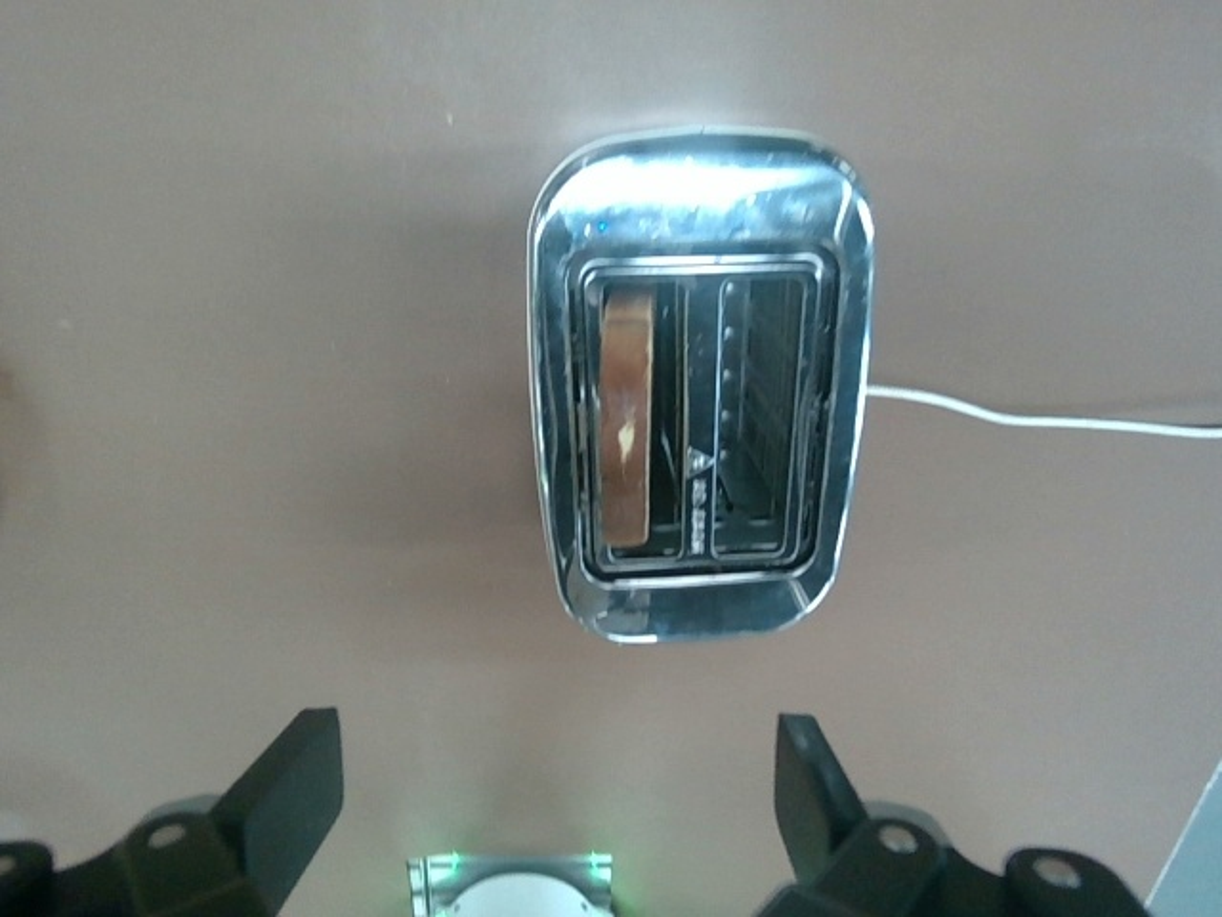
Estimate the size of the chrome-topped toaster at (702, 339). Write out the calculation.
Real size ≈ 24.6 cm
Endpoints: (695, 129), (712, 637)
Size in pixels = √((712 − 695)² + (637 − 129)²) = 508 px
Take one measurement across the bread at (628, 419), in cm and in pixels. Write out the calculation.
Real size ≈ 2.3 cm
Endpoints: (600, 419), (650, 420)
Size in pixels = √((650 − 600)² + (420 − 419)²) = 50 px
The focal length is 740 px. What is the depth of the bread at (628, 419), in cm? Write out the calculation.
Distance from the camera = focal length × real size ÷ size in pixels = 740 × 2.3 ÷ 50 = 34.0 cm
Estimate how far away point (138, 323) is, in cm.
49.4
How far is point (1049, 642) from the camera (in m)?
0.635
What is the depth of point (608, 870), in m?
0.722
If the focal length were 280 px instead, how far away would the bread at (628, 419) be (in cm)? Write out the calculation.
Distance from the camera = focal length × real size ÷ size in pixels = 280 × 2.3 ÷ 50 = 12.9 cm
